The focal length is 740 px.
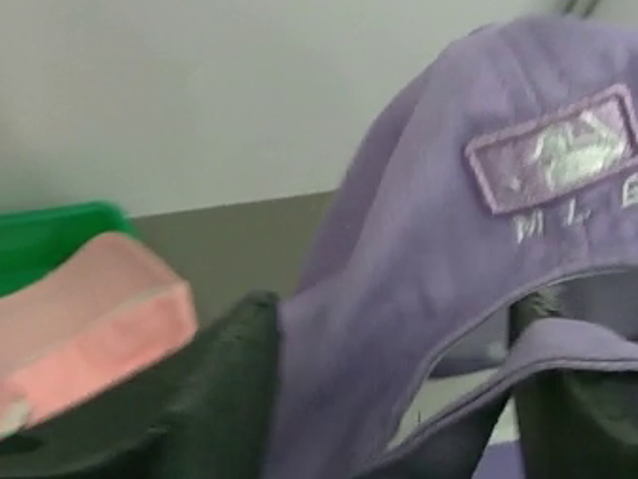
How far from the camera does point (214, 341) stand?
0.376ft

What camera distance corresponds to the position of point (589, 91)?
13.2 cm

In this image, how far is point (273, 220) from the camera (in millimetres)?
810

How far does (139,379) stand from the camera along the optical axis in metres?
0.100

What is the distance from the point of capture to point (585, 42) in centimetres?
13.5

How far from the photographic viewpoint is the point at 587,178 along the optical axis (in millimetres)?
130

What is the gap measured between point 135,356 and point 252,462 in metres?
0.478

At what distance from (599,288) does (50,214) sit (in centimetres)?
57.6

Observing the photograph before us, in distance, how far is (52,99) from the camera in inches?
23.74

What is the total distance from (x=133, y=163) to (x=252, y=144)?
0.399 ft

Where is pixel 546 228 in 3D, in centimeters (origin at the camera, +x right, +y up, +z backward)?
(4.1, 0.2, -13.0)

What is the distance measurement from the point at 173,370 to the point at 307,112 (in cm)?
67.0

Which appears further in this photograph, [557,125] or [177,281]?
[177,281]

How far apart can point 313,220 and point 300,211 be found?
0.019 m

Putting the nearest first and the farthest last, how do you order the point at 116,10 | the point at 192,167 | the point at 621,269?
the point at 621,269
the point at 116,10
the point at 192,167

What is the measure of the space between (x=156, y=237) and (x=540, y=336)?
65.8 cm

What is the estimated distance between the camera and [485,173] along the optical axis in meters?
0.133

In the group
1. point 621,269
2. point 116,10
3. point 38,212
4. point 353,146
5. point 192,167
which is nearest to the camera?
point 621,269

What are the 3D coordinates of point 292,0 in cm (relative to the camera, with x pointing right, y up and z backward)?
(-2.3, 20.8, -64.1)

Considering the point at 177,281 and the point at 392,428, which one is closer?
the point at 392,428

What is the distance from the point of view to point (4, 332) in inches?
22.96

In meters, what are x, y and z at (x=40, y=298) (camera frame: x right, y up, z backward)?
(-0.225, -0.047, -0.625)

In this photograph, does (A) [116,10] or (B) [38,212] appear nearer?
(A) [116,10]
